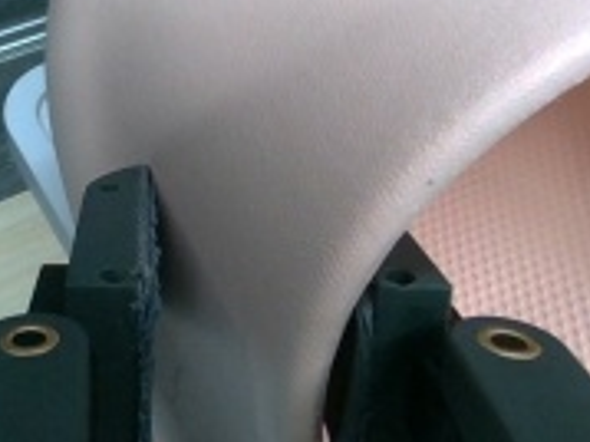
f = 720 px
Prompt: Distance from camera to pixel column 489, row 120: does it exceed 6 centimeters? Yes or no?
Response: yes

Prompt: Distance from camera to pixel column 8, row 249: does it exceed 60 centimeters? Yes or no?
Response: no

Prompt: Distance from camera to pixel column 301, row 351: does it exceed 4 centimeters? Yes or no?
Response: yes

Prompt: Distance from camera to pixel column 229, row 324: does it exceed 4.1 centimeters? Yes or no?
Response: yes

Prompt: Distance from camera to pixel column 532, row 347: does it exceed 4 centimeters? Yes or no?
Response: yes

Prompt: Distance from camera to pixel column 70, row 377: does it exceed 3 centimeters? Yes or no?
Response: yes

